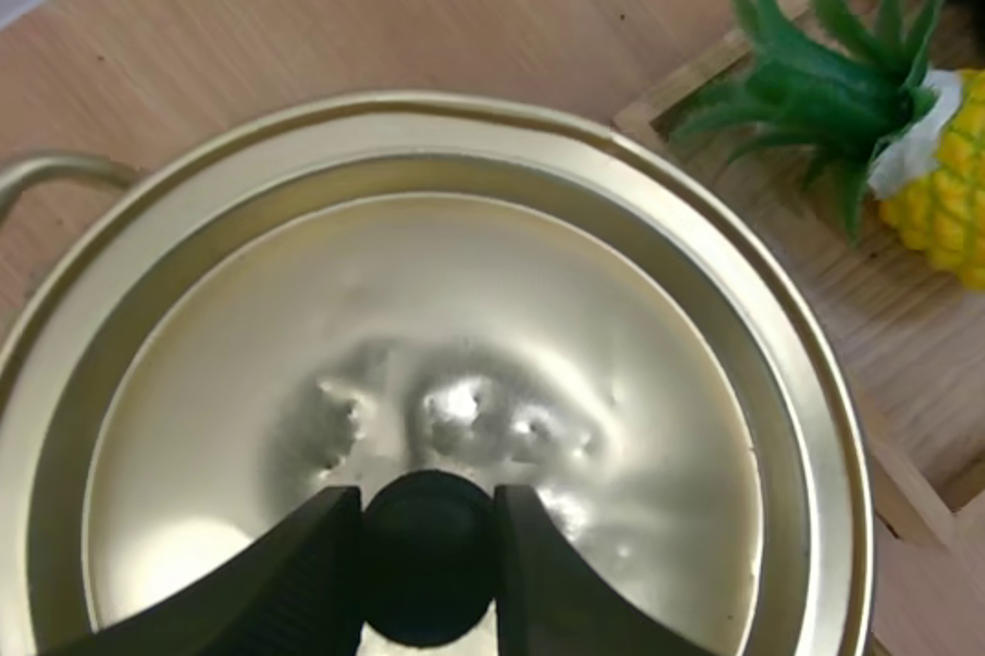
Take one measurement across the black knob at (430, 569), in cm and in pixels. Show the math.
True size ≈ 2.8 cm
Edge pixels: (430, 471), (430, 647)
Size in the image = 647 − 471 = 176 px
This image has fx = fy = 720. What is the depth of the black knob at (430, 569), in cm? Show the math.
Distance from the camera = focal length × true size / size in the image = 720 × 2.8 / 176 = 11.5 cm
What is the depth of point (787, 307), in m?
0.141
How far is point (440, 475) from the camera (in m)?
0.122
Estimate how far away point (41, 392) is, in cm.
13.4
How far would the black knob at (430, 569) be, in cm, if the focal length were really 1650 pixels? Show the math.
Distance from the camera = focal length × true size / size in the image = 1650 × 2.8 / 176 = 26.2 cm
